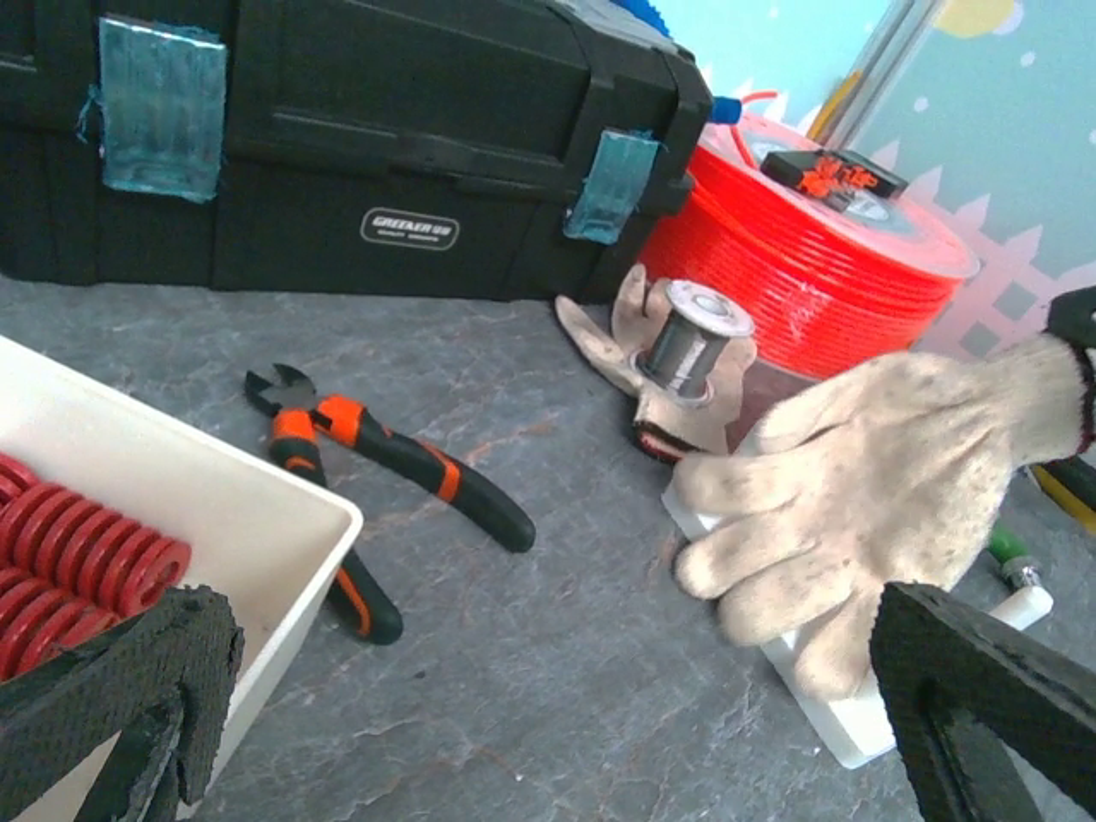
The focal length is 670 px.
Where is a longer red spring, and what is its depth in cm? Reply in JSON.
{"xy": [77, 543], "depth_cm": 21.0}
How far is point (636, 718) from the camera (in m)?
0.272
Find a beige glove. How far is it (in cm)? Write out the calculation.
Pixel: (869, 480)
Edge pixels: (798, 395), (973, 557)
Apparent size = sqrt((973 - 798)**2 + (557 - 395)**2) = 238 px
True size ~ 10.4 cm
Distance = focal length * true size / apparent size = 670 * 10.4 / 238 = 29.3 cm
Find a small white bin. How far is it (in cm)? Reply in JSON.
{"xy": [271, 535], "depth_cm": 22.1}
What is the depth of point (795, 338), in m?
0.550
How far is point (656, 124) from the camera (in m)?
0.421
